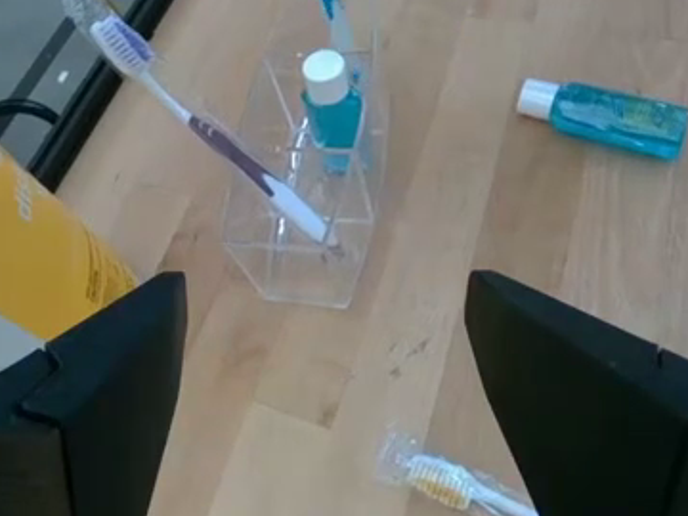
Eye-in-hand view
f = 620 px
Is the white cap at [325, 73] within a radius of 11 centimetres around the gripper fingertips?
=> No.
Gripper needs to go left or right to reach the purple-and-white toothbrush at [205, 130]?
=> Left.
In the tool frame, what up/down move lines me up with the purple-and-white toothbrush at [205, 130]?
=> Down by 2.6 centimetres.
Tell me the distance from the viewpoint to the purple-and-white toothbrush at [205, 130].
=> 31.2 centimetres.
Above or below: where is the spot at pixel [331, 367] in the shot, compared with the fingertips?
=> Below.
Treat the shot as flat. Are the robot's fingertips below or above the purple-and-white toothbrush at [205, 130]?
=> Below.
